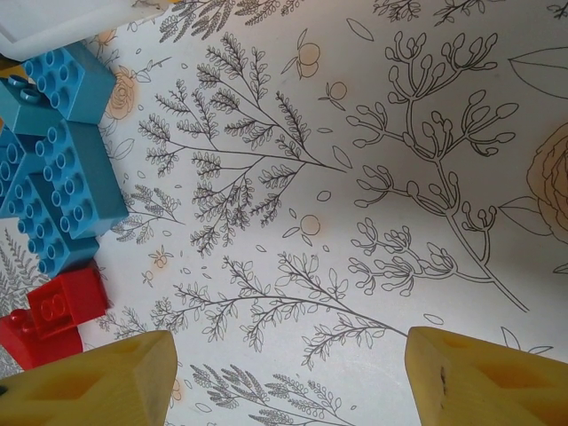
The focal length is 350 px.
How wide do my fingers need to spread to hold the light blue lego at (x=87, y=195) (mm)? 37 mm
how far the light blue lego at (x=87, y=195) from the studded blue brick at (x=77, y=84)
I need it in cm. 6.0 cm
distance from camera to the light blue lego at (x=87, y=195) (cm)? 18.9 cm
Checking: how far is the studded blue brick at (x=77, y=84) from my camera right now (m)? 0.185 m
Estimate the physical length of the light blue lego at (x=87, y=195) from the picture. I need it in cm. 6.7 cm
